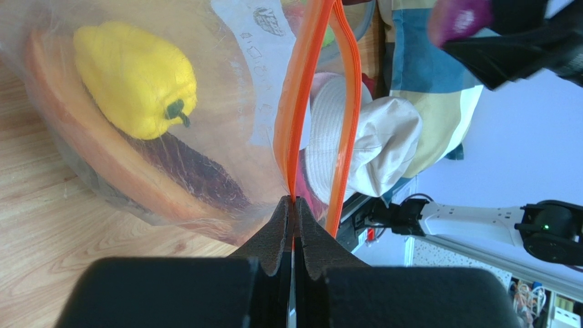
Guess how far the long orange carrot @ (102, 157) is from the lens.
217 mm.
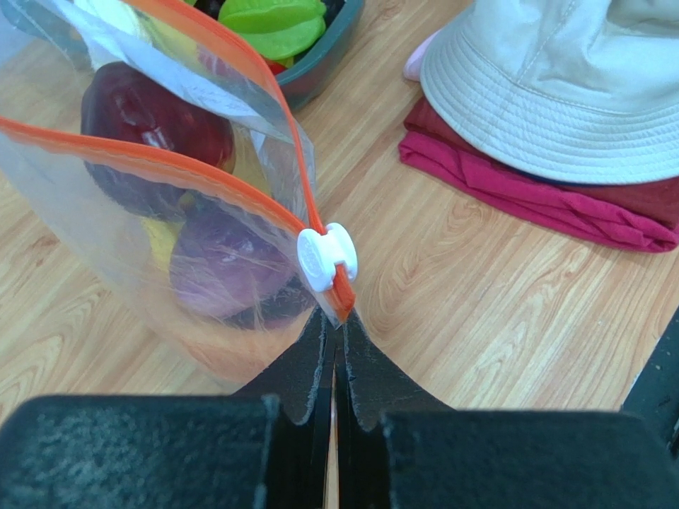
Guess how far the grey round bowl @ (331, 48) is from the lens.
379 mm.
